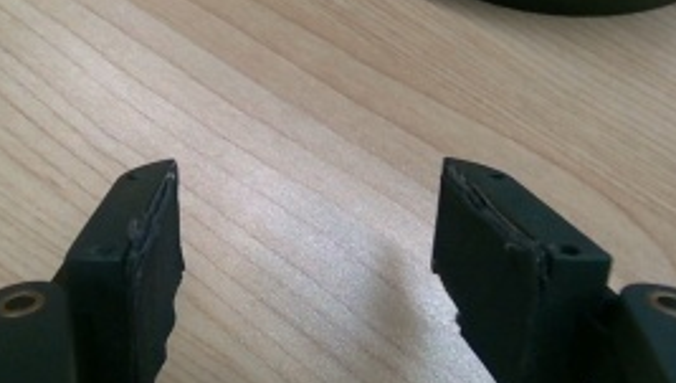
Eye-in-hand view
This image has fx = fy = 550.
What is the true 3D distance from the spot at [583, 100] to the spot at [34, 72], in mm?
Around 148 mm, point to point.

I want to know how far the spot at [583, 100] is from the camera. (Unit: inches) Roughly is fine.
Roughly 6 in.

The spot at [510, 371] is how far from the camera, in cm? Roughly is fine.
About 8 cm from the camera.

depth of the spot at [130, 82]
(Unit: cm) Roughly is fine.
It's about 14 cm away.

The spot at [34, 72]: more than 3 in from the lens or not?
yes

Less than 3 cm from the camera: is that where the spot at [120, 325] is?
no

